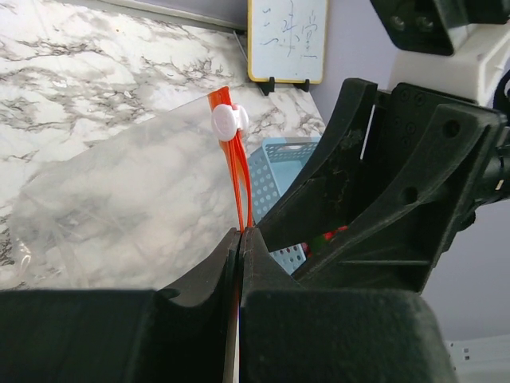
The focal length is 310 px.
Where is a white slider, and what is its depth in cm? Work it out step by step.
Location: (227, 120)
Edges: (211, 122), (248, 122)
Span in the image = 248 - 211 = 37 px
Physical span: about 1.6 cm
Distance from the camera = focal length * physical span / span in the image = 310 * 1.6 / 37 = 13.4 cm
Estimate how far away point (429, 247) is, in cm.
15.8
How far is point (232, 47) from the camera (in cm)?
66.3
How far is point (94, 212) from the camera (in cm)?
36.8
